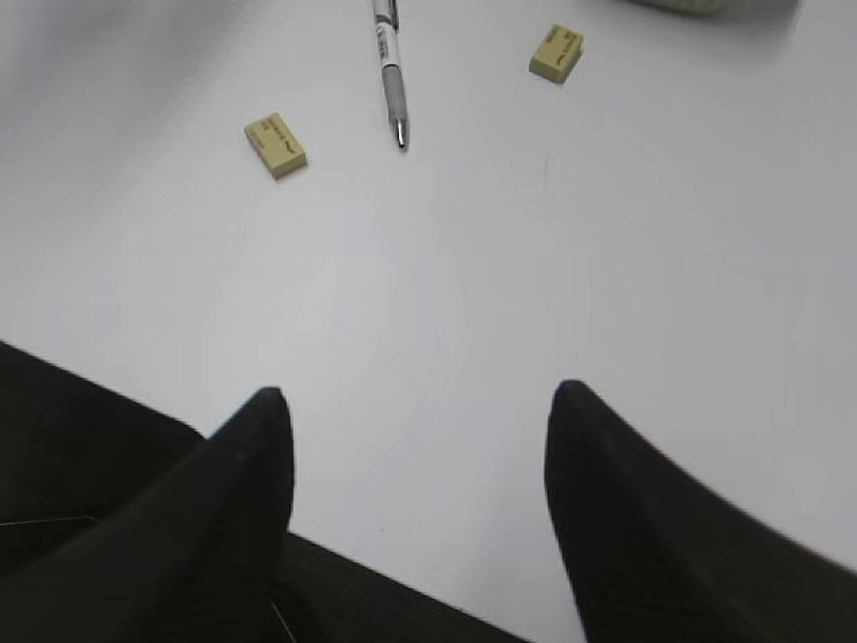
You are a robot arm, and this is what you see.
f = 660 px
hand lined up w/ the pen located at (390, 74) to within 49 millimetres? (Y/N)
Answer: Y.
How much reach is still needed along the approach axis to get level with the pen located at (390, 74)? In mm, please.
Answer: 306 millimetres.
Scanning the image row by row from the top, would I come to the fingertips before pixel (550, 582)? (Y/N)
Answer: Y.
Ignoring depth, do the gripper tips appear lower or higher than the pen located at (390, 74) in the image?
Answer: Lower.
